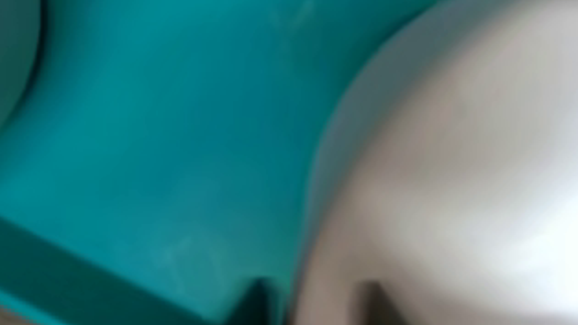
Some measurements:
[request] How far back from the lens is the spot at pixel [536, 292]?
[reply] 5.9 in
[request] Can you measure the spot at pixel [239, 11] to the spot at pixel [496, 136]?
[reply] 2.8 in
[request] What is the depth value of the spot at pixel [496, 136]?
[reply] 5.6 in
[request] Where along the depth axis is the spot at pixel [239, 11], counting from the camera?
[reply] 6.0 in
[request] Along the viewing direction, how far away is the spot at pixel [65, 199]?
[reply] 6.9 in
